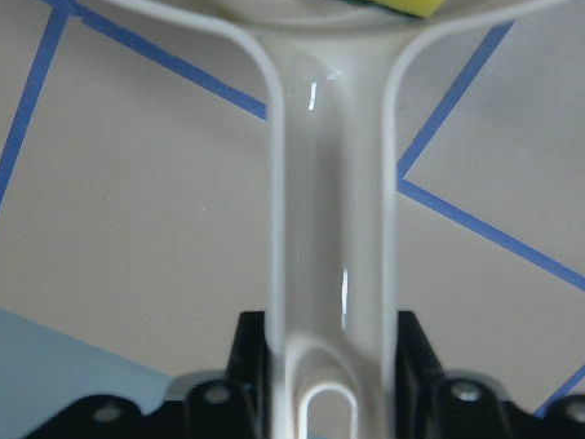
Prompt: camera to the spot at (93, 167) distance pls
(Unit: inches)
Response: Its depth is about 15.9 inches.

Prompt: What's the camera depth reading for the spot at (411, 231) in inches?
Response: Close to 16.7 inches.

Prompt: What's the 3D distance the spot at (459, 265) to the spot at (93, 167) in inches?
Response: Best guess: 10.4 inches.

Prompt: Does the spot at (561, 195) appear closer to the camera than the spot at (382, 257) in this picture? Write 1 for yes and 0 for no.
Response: 0

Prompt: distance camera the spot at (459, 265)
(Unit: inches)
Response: 17.1 inches from the camera.

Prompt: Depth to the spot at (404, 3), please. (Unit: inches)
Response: It's 6.5 inches away.

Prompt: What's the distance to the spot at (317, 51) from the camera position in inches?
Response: 5.8 inches.

